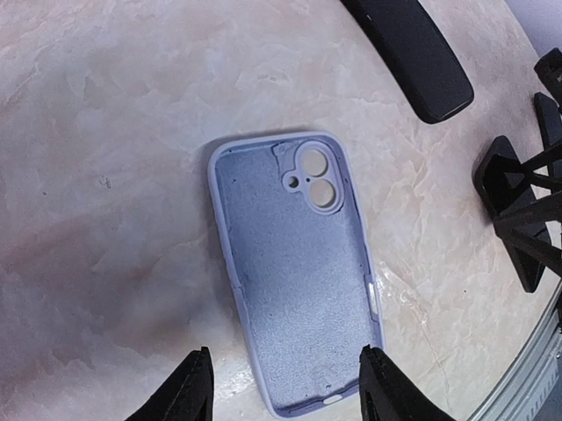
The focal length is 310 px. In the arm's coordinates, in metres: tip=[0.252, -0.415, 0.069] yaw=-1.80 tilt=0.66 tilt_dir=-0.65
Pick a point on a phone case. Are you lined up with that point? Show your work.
Phone case: pixel (295, 247)
Spot straight below the gripper: (249, 325)
Error right in the image ≈ 0.026 m
Error up in the image ≈ 0.040 m
Image right, in the arm's axes = (cos(yaw), sin(yaw)) = (cos(-1.80), sin(-1.80)) = (-0.227, -0.974)
Image up, in the arm's axes = (-sin(yaw), cos(yaw)) = (0.974, -0.227)
Move = error right × image right + error up × image up = 0.026 × (-0.227, -0.974) + 0.040 × (0.974, -0.227) = (0.033, -0.034) m
Target = tip + move = (0.252, -0.415) + (0.033, -0.034) = (0.285, -0.449) m
Distance to move = √(0.033² + (-0.034)²) = 0.047 m
Lined up (within 0.02 m)? 0.047 ≥ 0.02, so no
